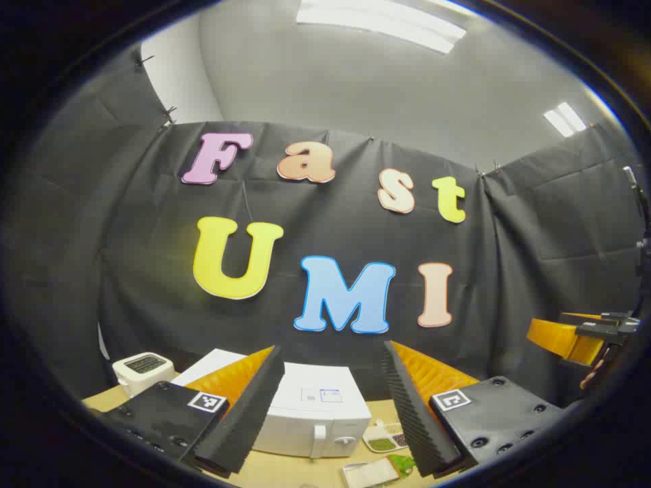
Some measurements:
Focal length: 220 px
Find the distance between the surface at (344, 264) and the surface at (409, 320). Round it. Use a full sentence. The distance of the surface at (344, 264) from the surface at (409, 320) is about 37 cm.
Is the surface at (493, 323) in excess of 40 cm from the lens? Yes
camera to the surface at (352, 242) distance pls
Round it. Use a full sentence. The camera sees the surface at (352, 242) at a depth of 84 cm.
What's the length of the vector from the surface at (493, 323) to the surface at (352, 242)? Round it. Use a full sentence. Measured in 3D, the distance from the surface at (493, 323) to the surface at (352, 242) is 80 cm.
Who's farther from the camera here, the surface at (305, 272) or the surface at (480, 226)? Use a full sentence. Ranking the surface at (305, 272) and the surface at (480, 226) by depth, the farther comes out as the surface at (480, 226).
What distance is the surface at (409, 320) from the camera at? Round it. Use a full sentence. Seen from the camera, the surface at (409, 320) lies at a depth of 77 cm.
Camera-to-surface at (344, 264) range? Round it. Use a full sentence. In this image, the depth of the surface at (344, 264) is roughly 81 cm.
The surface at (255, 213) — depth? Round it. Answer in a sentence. The distance between the camera and the surface at (255, 213) comes out to 82 cm.
